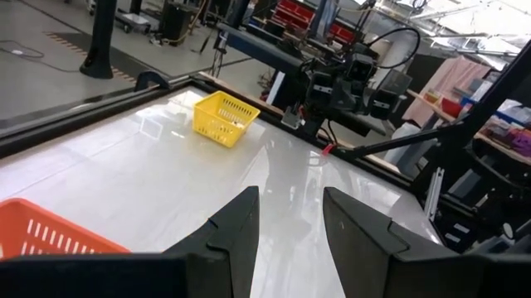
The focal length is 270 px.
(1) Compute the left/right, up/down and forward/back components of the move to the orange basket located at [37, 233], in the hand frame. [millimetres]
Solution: left by 203mm, down by 85mm, forward by 89mm
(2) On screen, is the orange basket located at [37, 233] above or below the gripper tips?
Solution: below
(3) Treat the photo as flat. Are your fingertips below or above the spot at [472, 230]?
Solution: above
